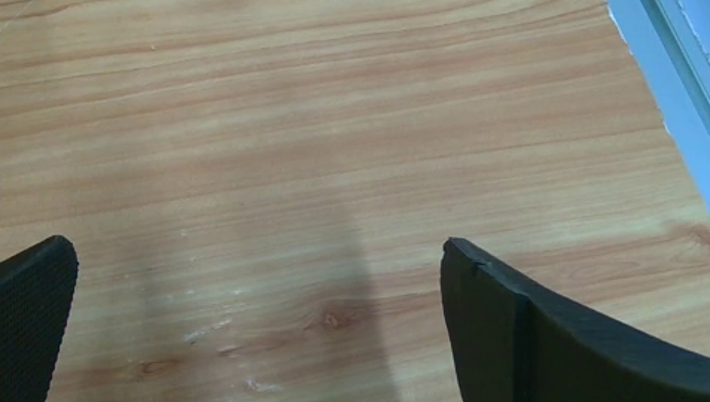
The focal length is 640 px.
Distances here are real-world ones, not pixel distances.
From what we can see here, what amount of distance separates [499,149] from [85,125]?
0.449 feet

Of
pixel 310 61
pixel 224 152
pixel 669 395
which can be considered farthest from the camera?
pixel 310 61

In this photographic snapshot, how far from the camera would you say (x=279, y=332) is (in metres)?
0.184

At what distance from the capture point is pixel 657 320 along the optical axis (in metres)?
0.221

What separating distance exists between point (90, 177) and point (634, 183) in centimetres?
18.5

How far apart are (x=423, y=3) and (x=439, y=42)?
17 mm

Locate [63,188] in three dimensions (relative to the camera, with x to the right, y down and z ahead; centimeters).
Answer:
(-8.5, -0.4, 17.9)

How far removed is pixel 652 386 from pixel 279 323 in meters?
0.126

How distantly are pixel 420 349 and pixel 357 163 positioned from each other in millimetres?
61

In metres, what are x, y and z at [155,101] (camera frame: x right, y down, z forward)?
(-0.063, -0.031, 0.196)

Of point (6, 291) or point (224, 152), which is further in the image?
point (224, 152)

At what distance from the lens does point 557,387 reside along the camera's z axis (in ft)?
0.301

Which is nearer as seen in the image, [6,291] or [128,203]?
[6,291]

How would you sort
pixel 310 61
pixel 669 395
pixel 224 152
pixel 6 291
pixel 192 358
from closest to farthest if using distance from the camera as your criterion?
1. pixel 669 395
2. pixel 6 291
3. pixel 192 358
4. pixel 224 152
5. pixel 310 61

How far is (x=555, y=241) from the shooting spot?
22.0 centimetres

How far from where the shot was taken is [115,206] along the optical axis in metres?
0.181

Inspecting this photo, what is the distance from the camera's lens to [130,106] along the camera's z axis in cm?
19.3

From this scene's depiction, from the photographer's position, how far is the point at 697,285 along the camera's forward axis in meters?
0.231

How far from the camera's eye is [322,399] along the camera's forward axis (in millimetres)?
181

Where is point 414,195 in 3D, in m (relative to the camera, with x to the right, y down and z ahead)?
(0.019, -0.002, 0.211)

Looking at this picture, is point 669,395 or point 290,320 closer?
point 669,395

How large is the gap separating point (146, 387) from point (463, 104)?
0.139 metres

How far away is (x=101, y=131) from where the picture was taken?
18.7 centimetres
